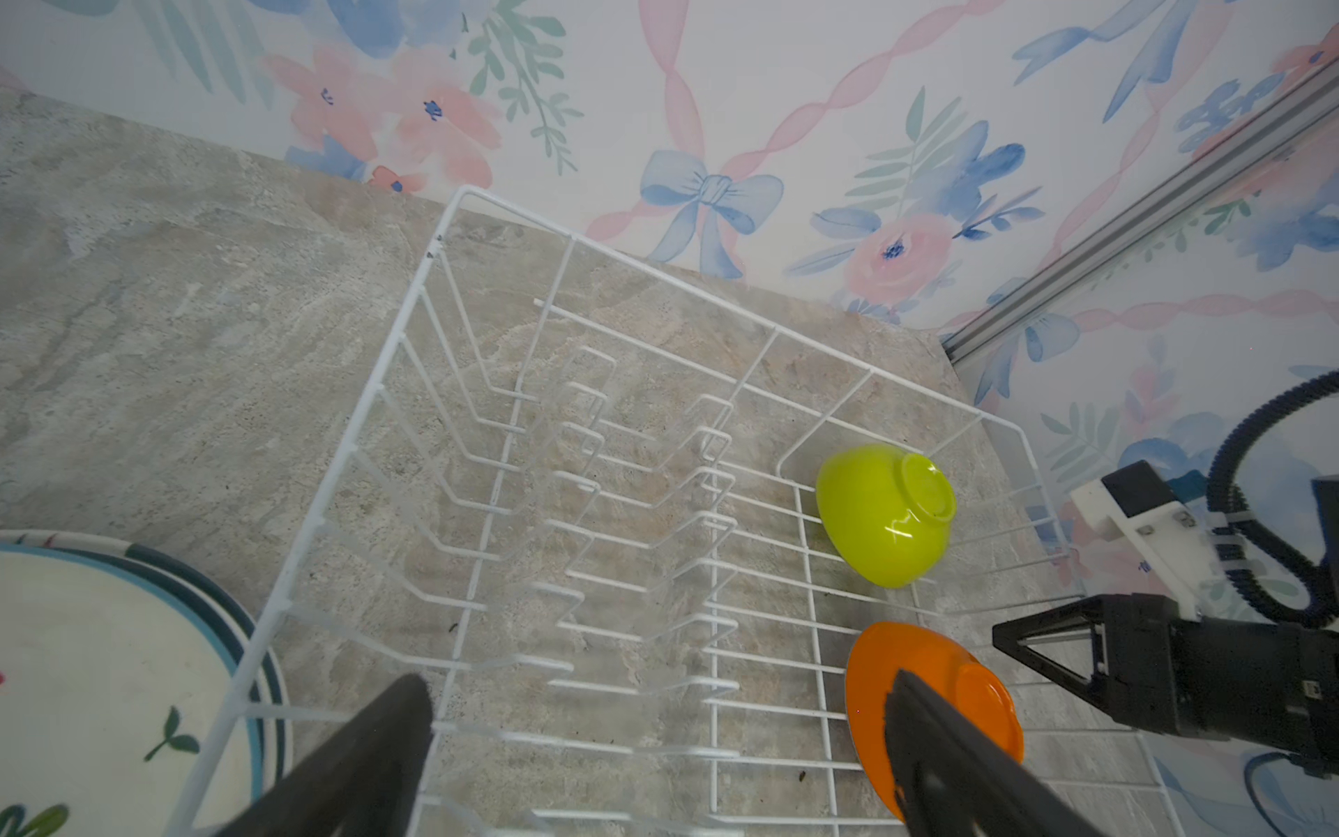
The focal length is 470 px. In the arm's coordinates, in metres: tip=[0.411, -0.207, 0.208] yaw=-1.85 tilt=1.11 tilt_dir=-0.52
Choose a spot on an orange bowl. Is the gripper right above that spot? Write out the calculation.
Orange bowl: pixel (869, 689)
Going straight down, the gripper lands at: (492, 741)
Offset right in the image ≈ 0.227 m
Offset up in the image ≈ 0.027 m
Image right, in the arm's axes = (cos(yaw), sin(yaw)) = (cos(-1.85), sin(-1.85)) = (-0.276, -0.961)
Image up, in the arm's axes = (-sin(yaw), cos(yaw)) = (0.961, -0.276)
Move = offset right × image right + offset up × image up = 0.227 × (-0.276, -0.961) + 0.027 × (0.961, -0.276) = (-0.037, -0.226) m
New position = tip + move = (0.411, -0.207) + (-0.037, -0.226) = (0.374, -0.433) m
Length of the move = √((-0.037)² + (-0.226)²) = 0.229 m
Lined up (within 0.02 m)? 0.229 ≥ 0.02, so no
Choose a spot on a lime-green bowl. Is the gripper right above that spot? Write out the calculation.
Lime-green bowl: pixel (884, 515)
Going straight down, the gripper lands at: (492, 741)
Offset right in the image ≈ 0.243 m
Offset up in the image ≈ 0.130 m
Image right, in the arm's axes = (cos(yaw), sin(yaw)) = (cos(-1.85), sin(-1.85)) = (-0.276, -0.961)
Image up, in the arm's axes = (-sin(yaw), cos(yaw)) = (0.961, -0.276)
Move = offset right × image right + offset up × image up = 0.243 × (-0.276, -0.961) + 0.130 × (0.961, -0.276) = (0.058, -0.269) m
New position = tip + move = (0.411, -0.207) + (0.058, -0.269) = (0.469, -0.476) m
Length of the move = √(0.058² + (-0.269)²) = 0.275 m
Lined up (within 0.02 m)? 0.275 ≥ 0.02, so no
